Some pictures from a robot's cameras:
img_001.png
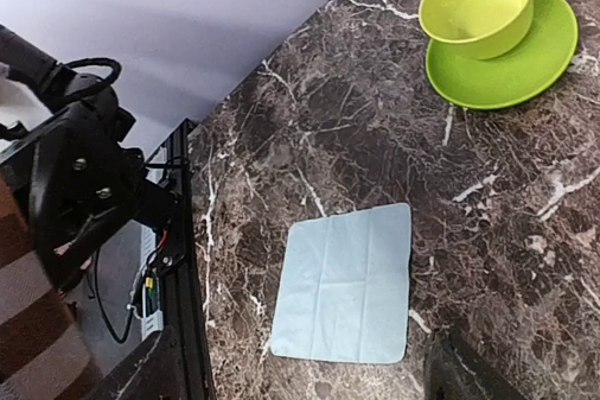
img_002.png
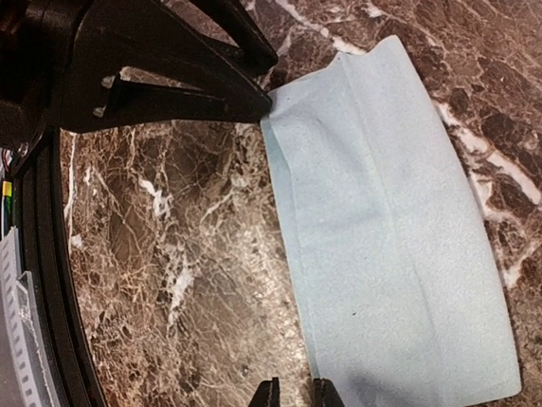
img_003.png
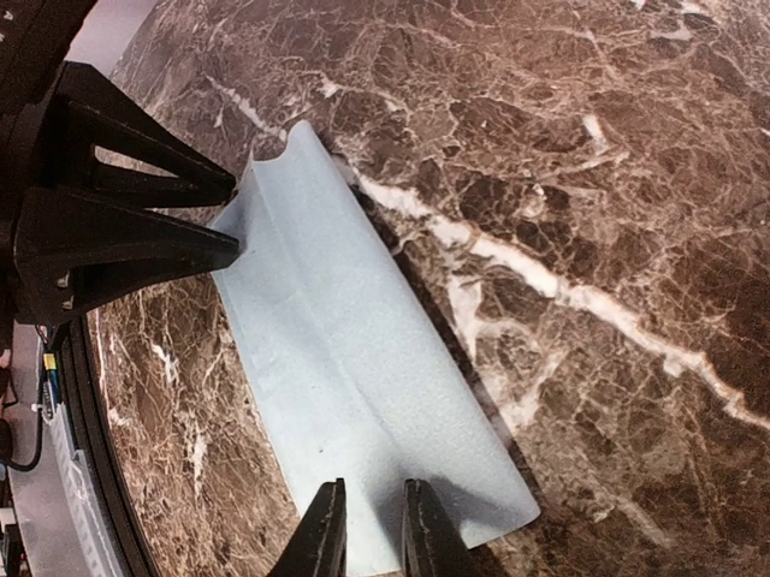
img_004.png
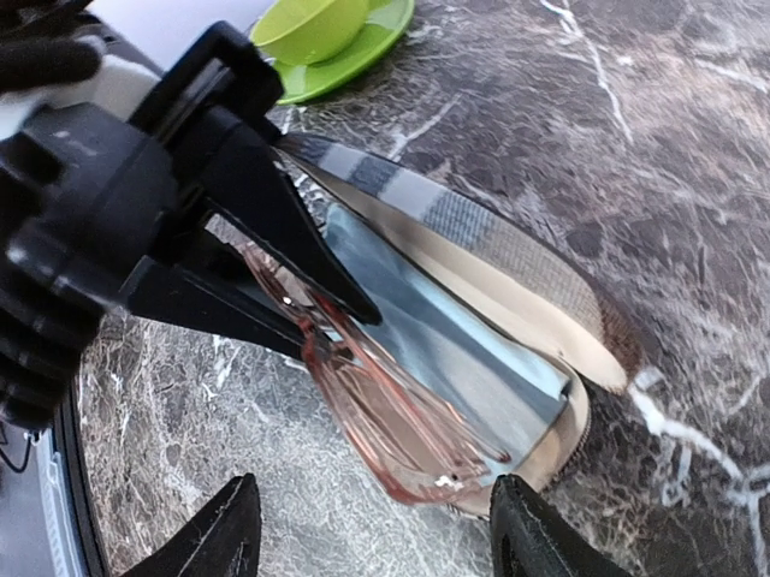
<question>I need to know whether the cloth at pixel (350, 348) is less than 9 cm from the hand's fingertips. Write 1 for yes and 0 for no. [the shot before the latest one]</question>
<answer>1</answer>
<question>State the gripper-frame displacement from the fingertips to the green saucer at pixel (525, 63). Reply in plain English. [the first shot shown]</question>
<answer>To get to the green saucer at pixel (525, 63): 19.4 cm to the right, 1.8 cm up and 25.1 cm forward.</answer>
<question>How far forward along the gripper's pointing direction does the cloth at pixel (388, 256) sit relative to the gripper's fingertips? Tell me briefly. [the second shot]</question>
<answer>Something like 2.7 cm.</answer>
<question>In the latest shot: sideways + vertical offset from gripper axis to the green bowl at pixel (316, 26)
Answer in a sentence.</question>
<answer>Adjust 4.5 cm to the left and 15.1 cm up.</answer>
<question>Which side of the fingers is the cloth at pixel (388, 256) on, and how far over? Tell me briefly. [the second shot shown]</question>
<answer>Estimate: 3.1 cm to the right.</answer>
